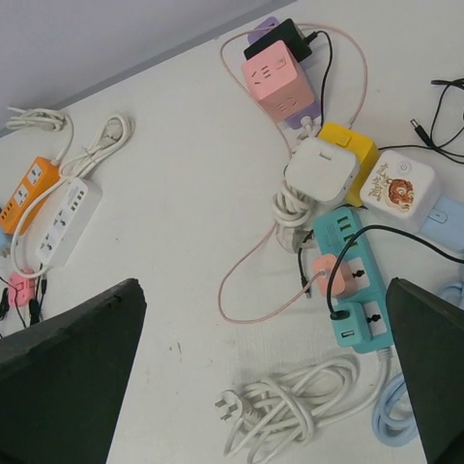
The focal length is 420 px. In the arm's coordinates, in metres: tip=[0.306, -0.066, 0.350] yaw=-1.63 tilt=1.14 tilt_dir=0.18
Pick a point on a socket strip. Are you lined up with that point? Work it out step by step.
Socket strip: at (336, 224)
Spot straight below the gripper: (418, 309)
Error right in the image ≈ -0.077 m
Error up in the image ≈ 0.094 m
Image right, in the arm's axes = (cos(yaw), sin(yaw)) = (cos(-1.63), sin(-1.63)) = (-0.059, -0.998)
Image up, in the arm's axes = (-sin(yaw), cos(yaw)) = (0.998, -0.059)
Move = error right * image right + error up * image up = -0.077 * (-0.059, -0.998) + 0.094 * (0.998, -0.059) = (0.098, 0.071) m
New position = tip + move = (0.306, -0.066) + (0.098, 0.071) = (0.404, 0.005) m
Distance to move = sqrt(0.098^2 + 0.071^2) = 0.121 m
Lined up (within 0.02 m)? 0.121 >= 0.02, so no
